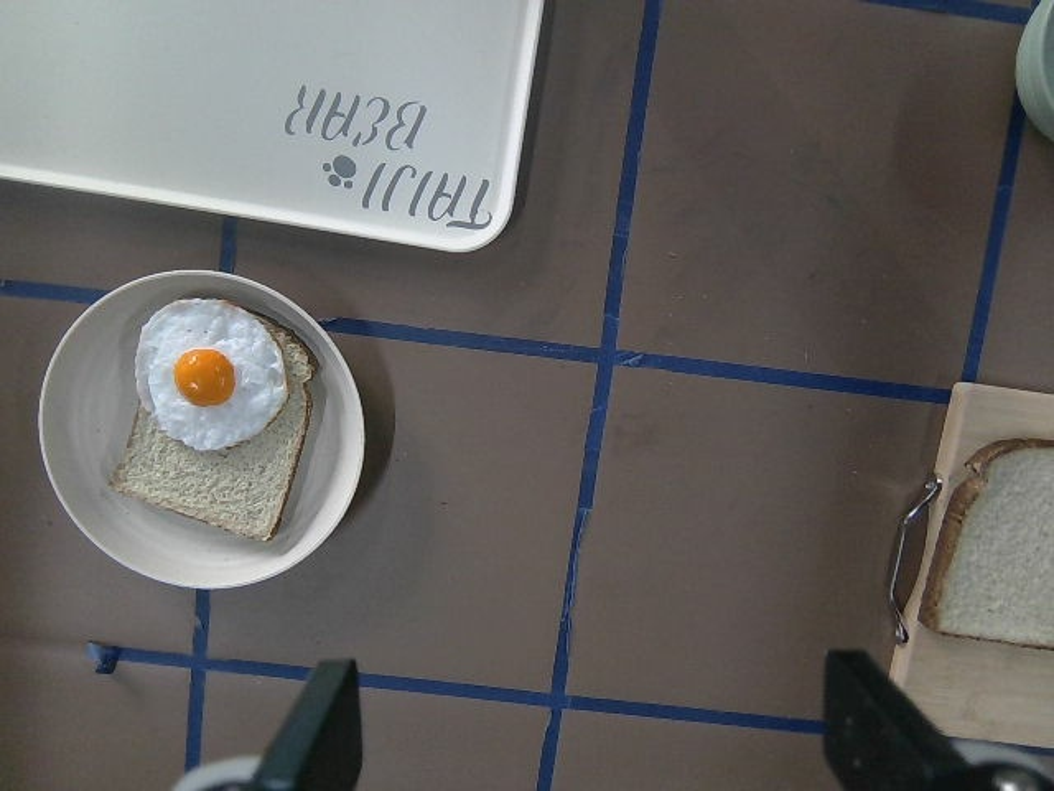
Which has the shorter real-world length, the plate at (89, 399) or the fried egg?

the fried egg

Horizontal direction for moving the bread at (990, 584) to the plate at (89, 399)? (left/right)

left

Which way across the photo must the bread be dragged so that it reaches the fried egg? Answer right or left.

left

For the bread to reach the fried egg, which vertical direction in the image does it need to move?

up

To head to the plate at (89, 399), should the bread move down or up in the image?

up

